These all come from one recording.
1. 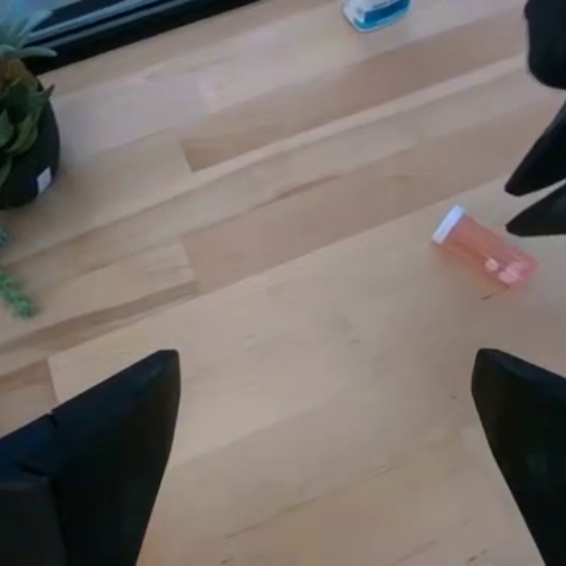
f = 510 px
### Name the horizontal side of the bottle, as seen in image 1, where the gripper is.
left

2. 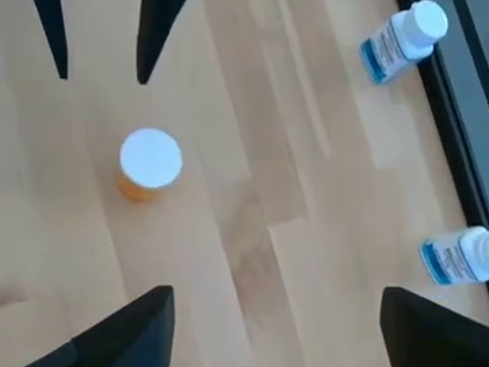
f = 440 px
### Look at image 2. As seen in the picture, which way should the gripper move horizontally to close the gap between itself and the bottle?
left

